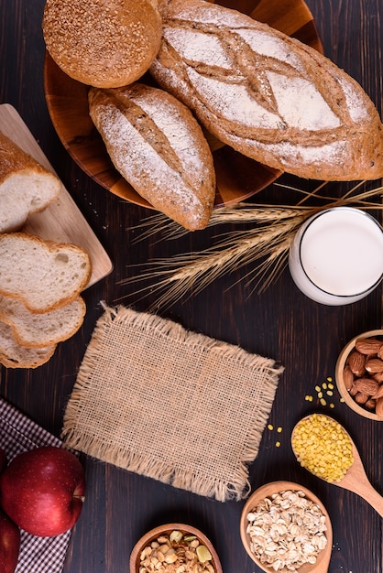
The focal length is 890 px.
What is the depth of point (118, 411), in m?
0.83
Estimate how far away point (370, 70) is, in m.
0.82
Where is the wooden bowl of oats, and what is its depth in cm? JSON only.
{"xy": [287, 529], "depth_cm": 81.3}
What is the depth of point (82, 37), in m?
0.69
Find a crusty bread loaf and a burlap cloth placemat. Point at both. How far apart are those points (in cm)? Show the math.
Crusty bread loaf: pixel (158, 149), depth ≈ 71.8 cm
Burlap cloth placemat: pixel (170, 403), depth ≈ 83.6 cm
Offset across the image ≈ 22.0 cm
Depth offset = 83.6 - 71.8 = 11.8 cm
Total distance = sqrt(offset across the image^2 + depth offset^2) = sqrt(22.0^2 + 11.8^2) = 25.0 cm
